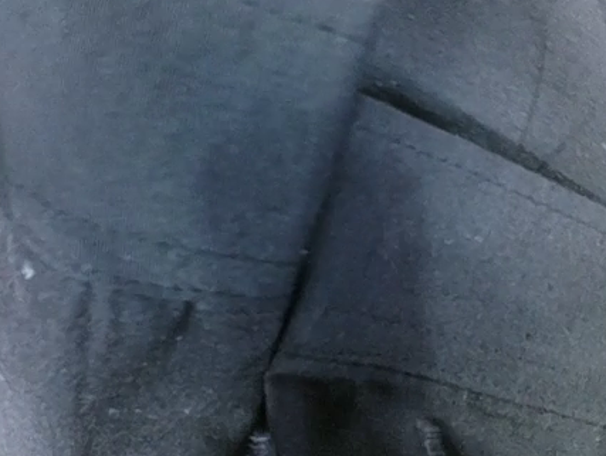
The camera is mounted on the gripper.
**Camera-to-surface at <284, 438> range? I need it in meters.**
The surface at <284, 438> sits about 0.108m away.

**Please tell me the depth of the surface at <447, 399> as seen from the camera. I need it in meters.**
Estimated at 0.106m.

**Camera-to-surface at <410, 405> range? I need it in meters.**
0.106m.

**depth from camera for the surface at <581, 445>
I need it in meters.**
It's 0.099m away.

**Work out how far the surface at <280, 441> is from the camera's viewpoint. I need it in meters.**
Approximately 0.108m.

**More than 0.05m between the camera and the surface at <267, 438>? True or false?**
true

